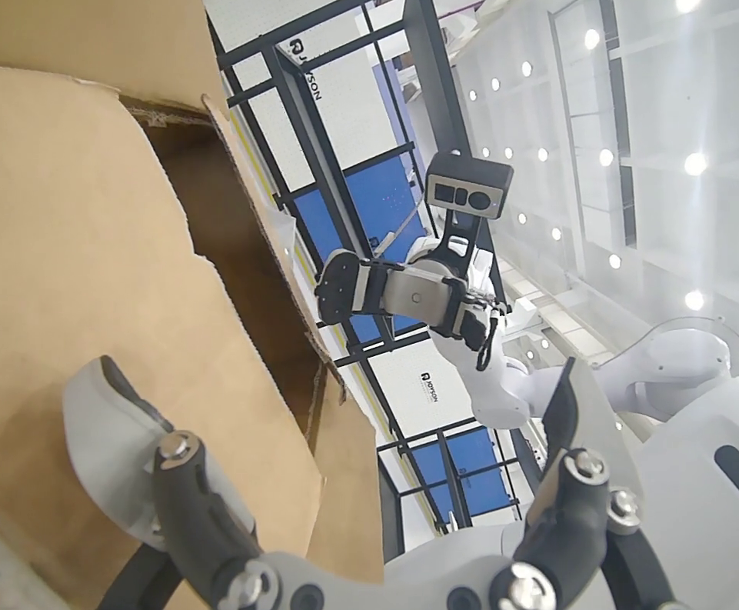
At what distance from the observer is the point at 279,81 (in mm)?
816

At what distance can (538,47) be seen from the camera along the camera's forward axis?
5.442 metres

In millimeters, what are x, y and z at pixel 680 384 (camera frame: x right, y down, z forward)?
(424, 105, 460)

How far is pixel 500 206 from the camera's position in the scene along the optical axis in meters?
0.303

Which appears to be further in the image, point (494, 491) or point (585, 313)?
point (585, 313)

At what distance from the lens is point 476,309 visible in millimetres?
290

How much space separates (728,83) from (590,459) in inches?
225.66

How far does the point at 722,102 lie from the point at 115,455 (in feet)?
19.170

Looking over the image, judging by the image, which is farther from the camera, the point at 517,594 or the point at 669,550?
the point at 669,550

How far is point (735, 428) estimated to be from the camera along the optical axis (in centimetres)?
32.0

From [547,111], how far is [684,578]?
22.140 feet

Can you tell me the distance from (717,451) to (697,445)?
0.022 m

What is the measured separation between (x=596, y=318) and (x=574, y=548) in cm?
626.1

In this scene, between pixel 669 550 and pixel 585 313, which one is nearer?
pixel 669 550

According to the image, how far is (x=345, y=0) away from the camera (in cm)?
76.7

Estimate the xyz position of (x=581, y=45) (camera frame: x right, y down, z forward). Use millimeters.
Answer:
(2814, -3453, 4906)

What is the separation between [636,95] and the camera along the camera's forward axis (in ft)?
15.137

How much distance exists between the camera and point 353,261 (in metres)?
0.298

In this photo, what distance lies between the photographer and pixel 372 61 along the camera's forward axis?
103.14 inches

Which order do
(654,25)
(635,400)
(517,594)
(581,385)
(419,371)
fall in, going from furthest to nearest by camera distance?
(654,25) → (419,371) → (635,400) → (581,385) → (517,594)

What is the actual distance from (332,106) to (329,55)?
1.785m

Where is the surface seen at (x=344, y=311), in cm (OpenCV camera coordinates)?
(-2.1, 0.5, 30.9)

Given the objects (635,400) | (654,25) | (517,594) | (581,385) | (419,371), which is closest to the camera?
(517,594)
